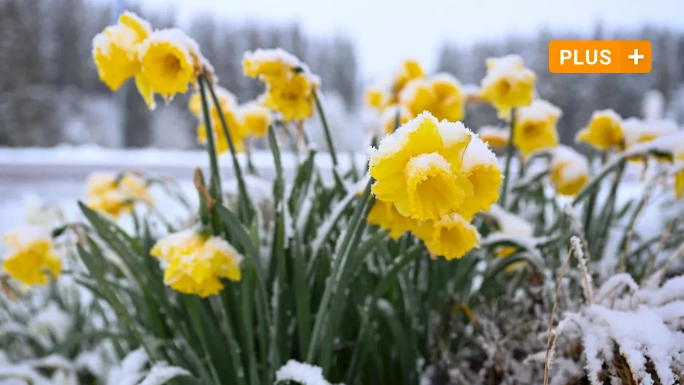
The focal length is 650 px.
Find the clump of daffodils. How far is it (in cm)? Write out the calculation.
Location: (434, 181)
Edges: (403, 126), (471, 248)
Size in pixels = sqrt((471 - 403)**2 + (248 - 126)**2) = 140 px
Actual size ~ 8.5 cm
Depth = focal length * actual size / size in pixels = 650 * 8.5 / 140 = 39.5 cm
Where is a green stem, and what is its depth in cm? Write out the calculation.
Location: (337, 271)
Edges: (307, 362), (370, 178)
Size in pixels = sqrt((370 - 307)**2 + (362 - 178)**2) = 194 px
Actual size ~ 16.6 cm
Depth = focal length * actual size / size in pixels = 650 * 16.6 / 194 = 55.6 cm
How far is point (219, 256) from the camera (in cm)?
57.6
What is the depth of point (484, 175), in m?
0.407
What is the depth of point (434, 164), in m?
0.374
